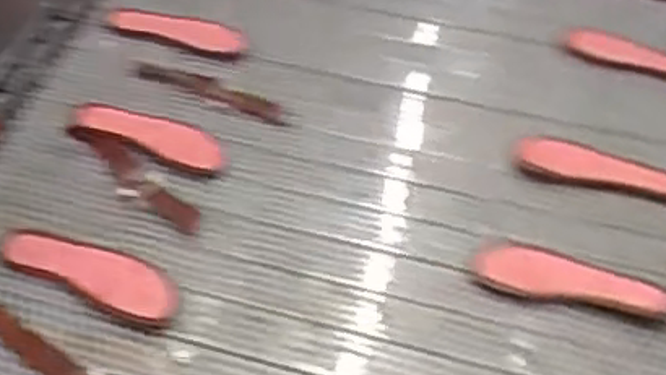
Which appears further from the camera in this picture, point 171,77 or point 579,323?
point 171,77

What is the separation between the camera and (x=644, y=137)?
4.493 feet

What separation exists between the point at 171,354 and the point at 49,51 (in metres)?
0.522

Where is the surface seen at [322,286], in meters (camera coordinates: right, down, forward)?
(-0.014, 0.116, 1.085)

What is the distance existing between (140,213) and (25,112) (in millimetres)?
245

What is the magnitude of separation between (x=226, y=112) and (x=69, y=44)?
285 mm

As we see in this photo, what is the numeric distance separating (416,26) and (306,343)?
2.063 feet

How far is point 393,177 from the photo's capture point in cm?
121.3

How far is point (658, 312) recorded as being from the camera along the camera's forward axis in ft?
3.600

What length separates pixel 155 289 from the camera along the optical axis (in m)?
1.035

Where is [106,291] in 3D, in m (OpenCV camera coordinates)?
(-0.256, 0.118, 1.018)

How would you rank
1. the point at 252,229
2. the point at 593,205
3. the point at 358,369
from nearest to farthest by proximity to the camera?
the point at 358,369
the point at 252,229
the point at 593,205

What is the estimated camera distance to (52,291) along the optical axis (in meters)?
1.010

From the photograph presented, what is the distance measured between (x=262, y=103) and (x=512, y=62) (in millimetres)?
394

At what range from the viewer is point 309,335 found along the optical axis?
3.407ft

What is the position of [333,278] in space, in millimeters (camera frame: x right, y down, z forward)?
(-1, 107, 1095)

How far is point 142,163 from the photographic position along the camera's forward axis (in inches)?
45.88

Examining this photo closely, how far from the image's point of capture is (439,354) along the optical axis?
41.02 inches

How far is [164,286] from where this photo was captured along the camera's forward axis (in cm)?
104.1

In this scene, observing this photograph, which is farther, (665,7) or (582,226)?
(665,7)

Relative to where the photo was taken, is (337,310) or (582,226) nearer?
(337,310)

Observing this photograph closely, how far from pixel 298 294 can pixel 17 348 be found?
322 millimetres

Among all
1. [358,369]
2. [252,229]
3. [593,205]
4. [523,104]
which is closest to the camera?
[358,369]
